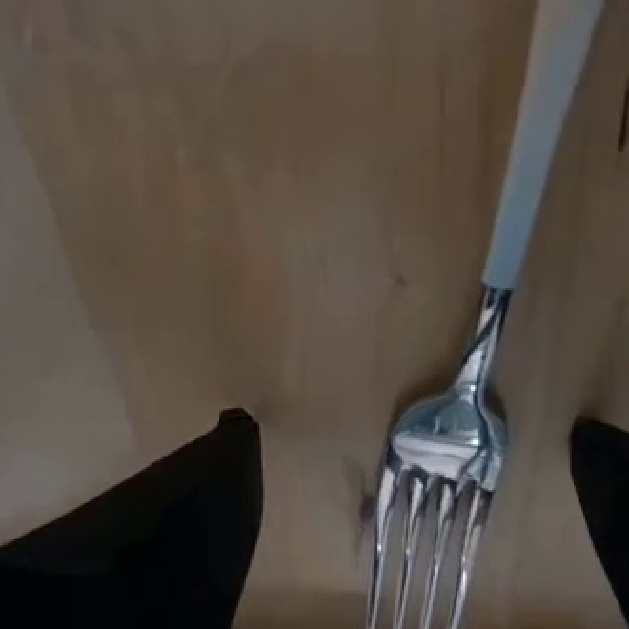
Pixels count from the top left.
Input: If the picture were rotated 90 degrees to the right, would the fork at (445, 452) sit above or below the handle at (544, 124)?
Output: above
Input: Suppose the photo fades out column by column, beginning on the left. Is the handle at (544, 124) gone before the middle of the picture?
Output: no
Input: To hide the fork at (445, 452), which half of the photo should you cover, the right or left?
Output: right
